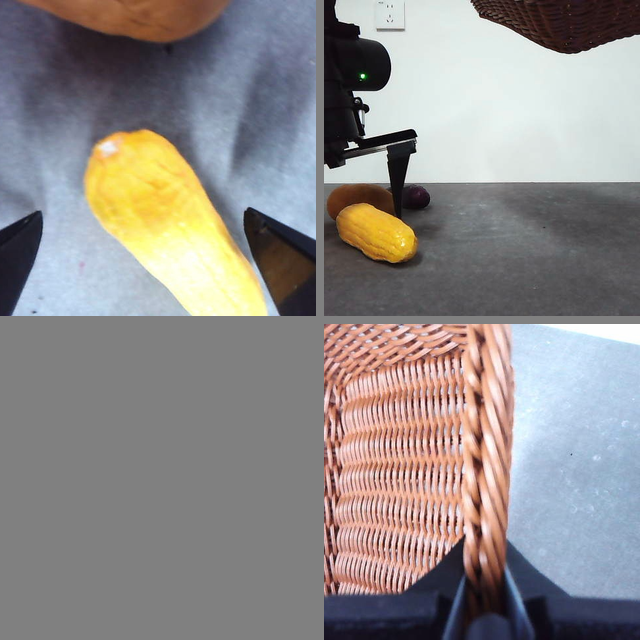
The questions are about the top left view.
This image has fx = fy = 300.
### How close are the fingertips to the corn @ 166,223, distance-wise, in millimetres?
30

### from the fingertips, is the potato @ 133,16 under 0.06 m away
No

